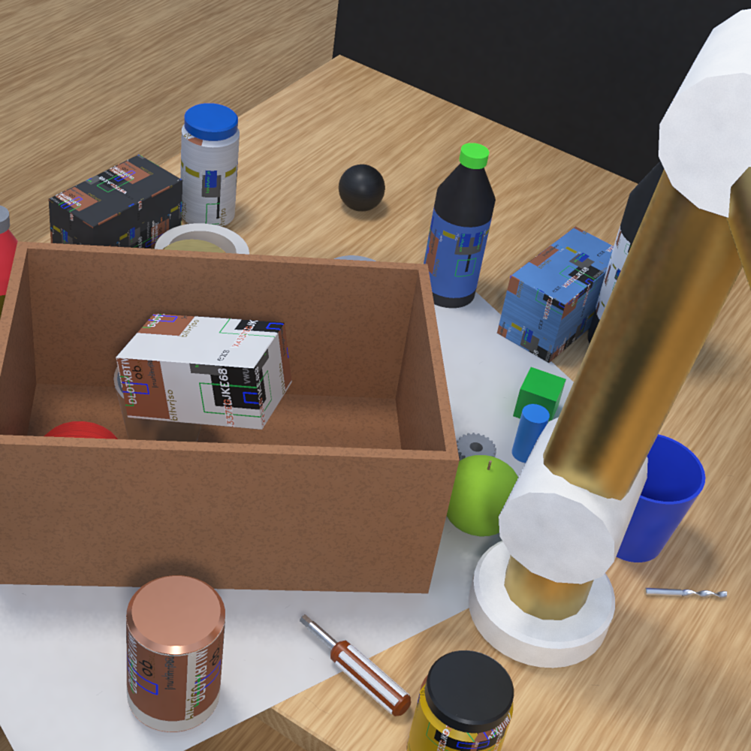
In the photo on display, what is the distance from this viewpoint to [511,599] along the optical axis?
1.130 m

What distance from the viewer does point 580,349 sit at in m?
1.454

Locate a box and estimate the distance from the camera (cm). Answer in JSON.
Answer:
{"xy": [205, 370], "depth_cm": 111.8}

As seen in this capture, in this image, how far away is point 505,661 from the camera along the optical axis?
3.693ft

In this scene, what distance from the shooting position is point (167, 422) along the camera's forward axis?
1193 millimetres

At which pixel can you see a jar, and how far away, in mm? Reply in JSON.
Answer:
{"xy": [209, 164], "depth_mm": 1469}

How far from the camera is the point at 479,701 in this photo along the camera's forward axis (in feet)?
3.197

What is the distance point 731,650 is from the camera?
1.164 m

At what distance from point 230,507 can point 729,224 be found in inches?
18.68

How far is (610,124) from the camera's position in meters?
1.701

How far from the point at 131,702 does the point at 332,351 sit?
417 mm

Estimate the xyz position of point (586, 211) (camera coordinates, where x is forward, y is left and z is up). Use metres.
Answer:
(1.661, -0.266, 0.207)

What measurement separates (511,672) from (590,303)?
1.568 feet

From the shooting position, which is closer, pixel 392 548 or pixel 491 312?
pixel 392 548

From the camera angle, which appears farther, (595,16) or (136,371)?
(595,16)

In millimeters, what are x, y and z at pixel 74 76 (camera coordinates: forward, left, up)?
(2940, 673, 670)

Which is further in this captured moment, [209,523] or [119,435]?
[119,435]

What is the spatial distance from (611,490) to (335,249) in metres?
0.619

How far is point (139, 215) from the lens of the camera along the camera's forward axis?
1.441m
